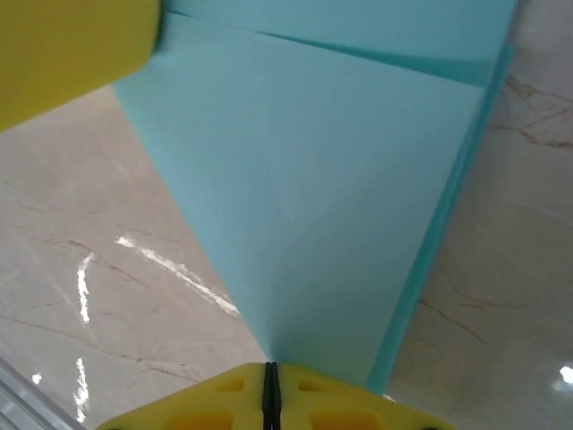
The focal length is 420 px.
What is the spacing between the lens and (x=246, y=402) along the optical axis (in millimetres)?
70

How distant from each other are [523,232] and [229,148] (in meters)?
0.054

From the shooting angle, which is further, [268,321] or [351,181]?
[268,321]

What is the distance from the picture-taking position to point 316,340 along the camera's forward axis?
9.3 cm

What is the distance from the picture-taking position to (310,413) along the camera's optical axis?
0.068m

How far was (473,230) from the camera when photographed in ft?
0.236

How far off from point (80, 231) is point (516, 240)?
0.367ft

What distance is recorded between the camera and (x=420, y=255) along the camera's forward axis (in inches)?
3.01

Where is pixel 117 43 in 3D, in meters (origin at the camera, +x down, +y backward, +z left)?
(-0.031, -0.075, 0.030)

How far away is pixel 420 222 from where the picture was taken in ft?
0.241

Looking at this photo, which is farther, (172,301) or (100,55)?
(172,301)

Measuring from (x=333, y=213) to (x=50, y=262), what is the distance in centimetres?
10.6

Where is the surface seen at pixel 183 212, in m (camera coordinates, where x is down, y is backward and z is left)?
(0.000, -0.100, 0.025)

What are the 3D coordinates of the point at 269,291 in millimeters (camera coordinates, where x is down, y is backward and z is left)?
(17, -94, 4)

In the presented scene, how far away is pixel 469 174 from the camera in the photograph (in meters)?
0.069

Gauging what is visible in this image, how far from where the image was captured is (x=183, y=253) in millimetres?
106

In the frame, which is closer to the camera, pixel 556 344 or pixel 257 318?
pixel 556 344

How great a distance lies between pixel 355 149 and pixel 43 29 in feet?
0.170

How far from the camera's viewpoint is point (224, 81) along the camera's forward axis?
0.268ft

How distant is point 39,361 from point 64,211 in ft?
0.274

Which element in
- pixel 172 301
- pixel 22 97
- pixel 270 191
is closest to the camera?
pixel 22 97

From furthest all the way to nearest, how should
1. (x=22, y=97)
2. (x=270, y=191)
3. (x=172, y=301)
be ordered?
1. (x=172, y=301)
2. (x=270, y=191)
3. (x=22, y=97)

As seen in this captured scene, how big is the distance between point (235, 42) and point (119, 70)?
0.022 metres
